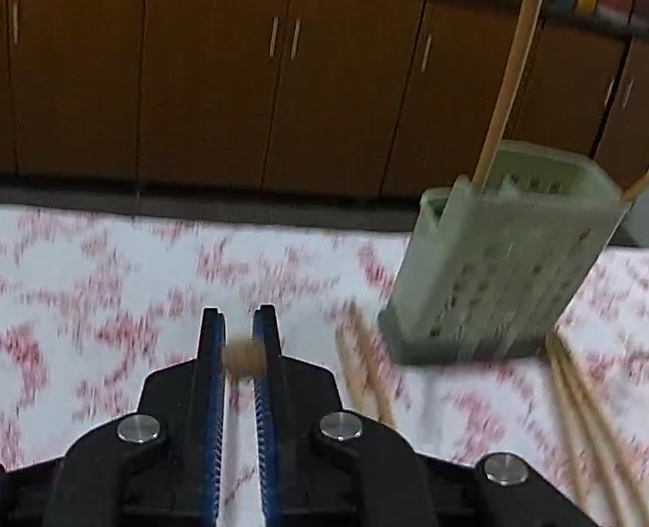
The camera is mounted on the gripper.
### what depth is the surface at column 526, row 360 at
39.0cm.

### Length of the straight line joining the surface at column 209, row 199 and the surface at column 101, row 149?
37.2cm.

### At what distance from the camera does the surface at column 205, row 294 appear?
37.2cm.

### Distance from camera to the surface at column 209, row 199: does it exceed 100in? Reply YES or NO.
NO.

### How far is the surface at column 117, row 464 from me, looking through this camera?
6.9cm.

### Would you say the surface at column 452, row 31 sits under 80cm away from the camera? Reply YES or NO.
NO.

